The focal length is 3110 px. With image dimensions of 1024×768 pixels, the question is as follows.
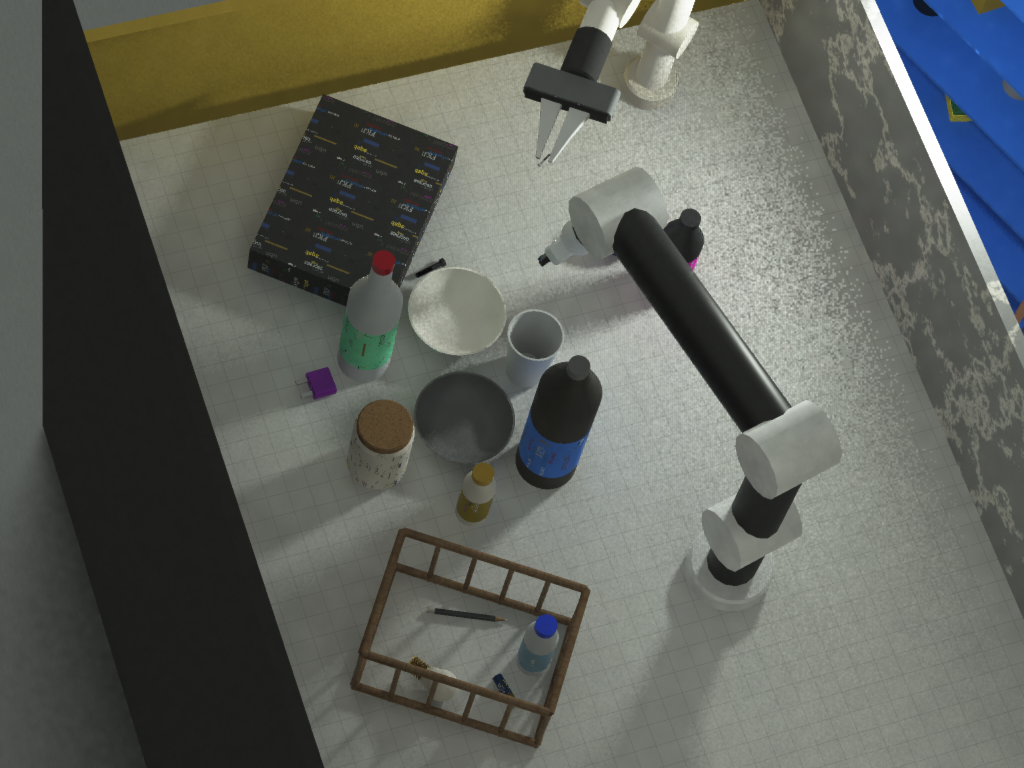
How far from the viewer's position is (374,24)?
4.612 metres

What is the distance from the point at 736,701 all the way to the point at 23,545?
1506 mm

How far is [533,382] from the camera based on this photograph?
4.462m

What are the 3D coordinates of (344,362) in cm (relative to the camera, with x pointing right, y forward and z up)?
(-23.8, 442.2, 3.1)

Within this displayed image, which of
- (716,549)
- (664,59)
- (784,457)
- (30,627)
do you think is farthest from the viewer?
(30,627)

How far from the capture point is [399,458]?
14.085ft

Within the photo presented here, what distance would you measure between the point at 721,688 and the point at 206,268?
0.955 meters

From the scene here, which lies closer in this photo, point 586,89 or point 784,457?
point 784,457

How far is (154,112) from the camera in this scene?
182.24 inches

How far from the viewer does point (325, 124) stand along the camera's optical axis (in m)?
4.559

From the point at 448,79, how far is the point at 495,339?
46.2cm

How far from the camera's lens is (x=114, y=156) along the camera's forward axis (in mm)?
3962

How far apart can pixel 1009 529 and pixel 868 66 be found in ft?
2.275

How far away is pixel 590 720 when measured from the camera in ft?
14.010

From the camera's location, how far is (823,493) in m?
4.469

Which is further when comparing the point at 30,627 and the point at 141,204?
the point at 30,627

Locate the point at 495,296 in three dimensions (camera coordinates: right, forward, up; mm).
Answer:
(-24, 4500, 126)
